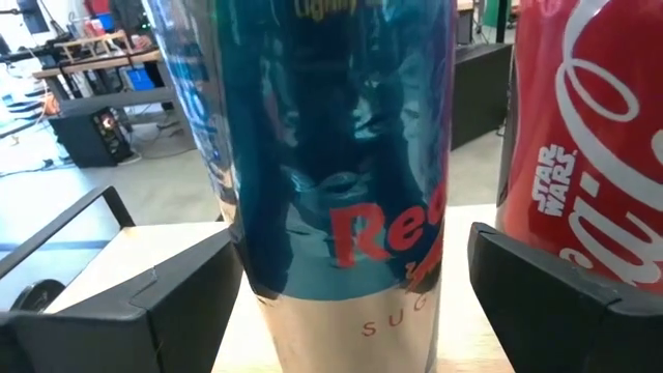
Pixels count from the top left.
Question: Someone meant to say 'the left one' of the blue can at [342, 165] and the red can at [591, 135], as the camera sees them, but said 'the right one' by mistake. Which did they intend, the red can at [591, 135] or the blue can at [342, 165]?
Answer: the blue can

Question: Seen from in front of a backlit sign showing this photo, does the red can at [591, 135] appear to the left or right of the blue can at [342, 165]?
Answer: right

